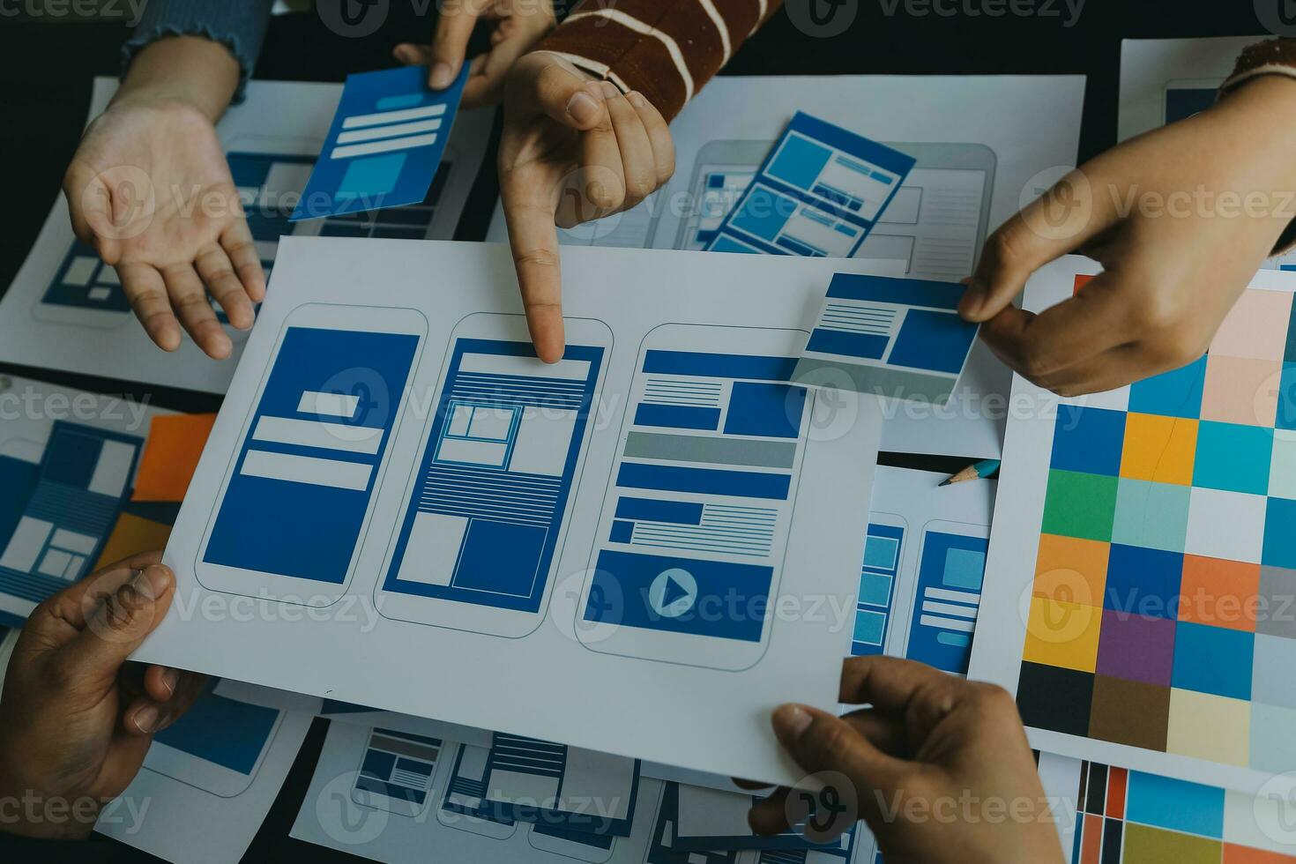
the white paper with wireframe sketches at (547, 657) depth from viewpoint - 427 mm.
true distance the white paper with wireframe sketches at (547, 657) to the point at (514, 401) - 120 mm.
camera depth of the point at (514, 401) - 477 mm.
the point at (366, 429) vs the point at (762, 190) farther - The point at (762, 190).
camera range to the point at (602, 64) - 538 mm.
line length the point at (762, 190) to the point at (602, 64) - 107 mm.
